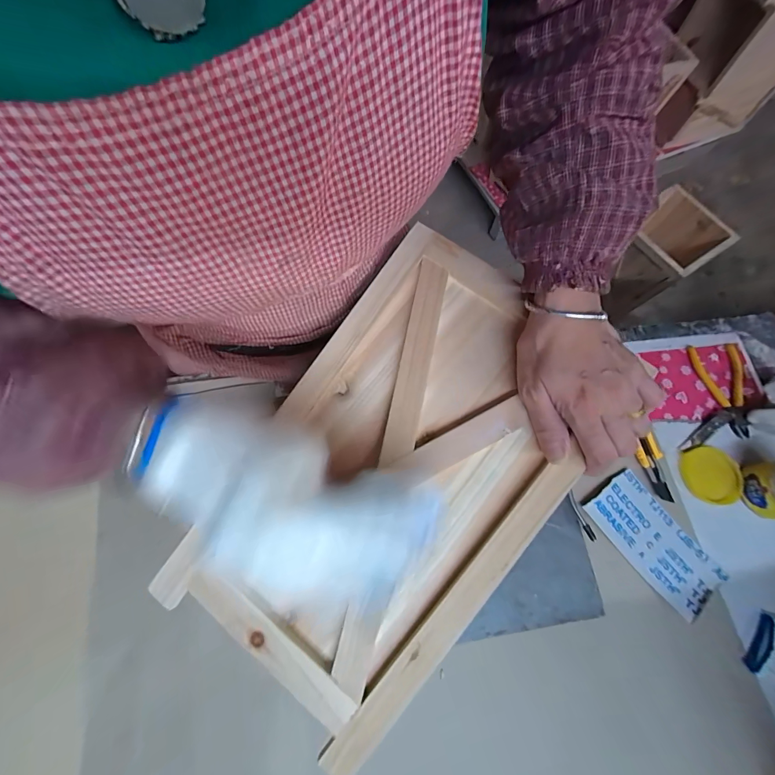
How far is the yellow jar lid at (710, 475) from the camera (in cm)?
49.3
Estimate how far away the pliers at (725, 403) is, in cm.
53.3
